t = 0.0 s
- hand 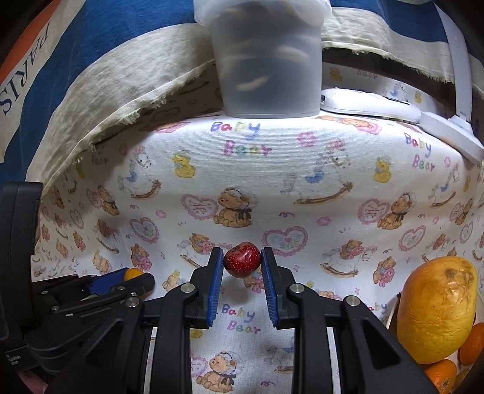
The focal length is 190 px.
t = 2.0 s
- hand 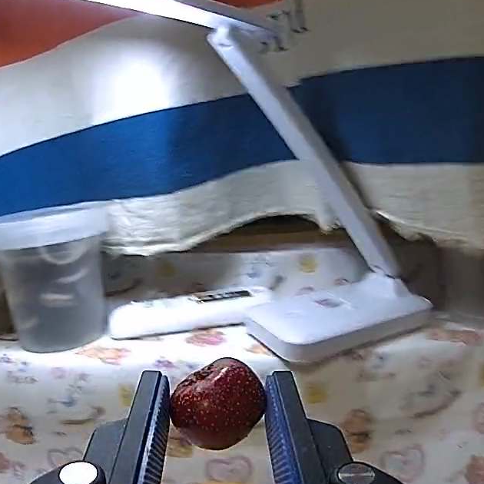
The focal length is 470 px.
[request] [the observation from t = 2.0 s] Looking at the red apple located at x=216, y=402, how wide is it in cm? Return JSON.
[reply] {"value_cm": 2.5}
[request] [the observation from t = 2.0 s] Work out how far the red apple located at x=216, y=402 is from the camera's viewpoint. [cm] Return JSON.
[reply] {"value_cm": 11.3}
